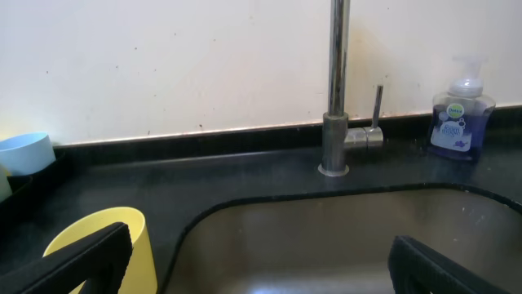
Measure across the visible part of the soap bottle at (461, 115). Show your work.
True size ≈ 17.2 cm
Opposite edges: (456, 158), (470, 56)
Size in pixels = sqrt((470 - 456)^2 + (158 - 56)^2) = 103 px
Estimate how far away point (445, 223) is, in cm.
35.5
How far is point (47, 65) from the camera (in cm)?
45.5
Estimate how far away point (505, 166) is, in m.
0.403
